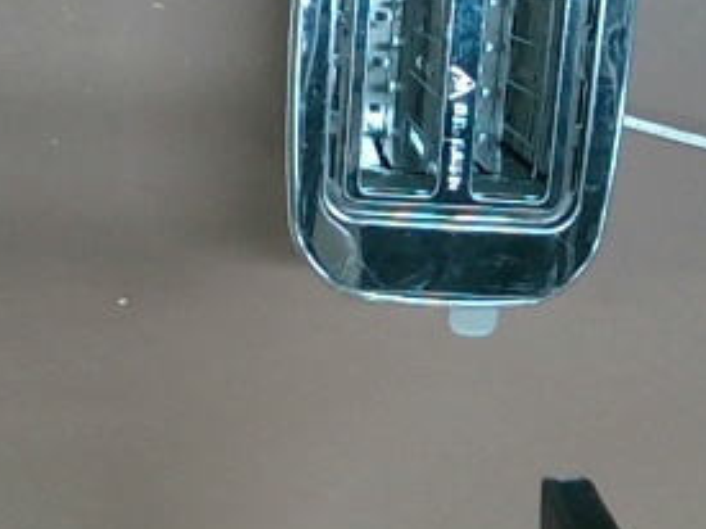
Where in the image do you see a toaster, and how far from the camera (in centimeters)?

(468, 62), 44.2cm

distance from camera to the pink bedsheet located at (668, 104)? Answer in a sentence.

This image doesn't seem to have a pink bedsheet in it.

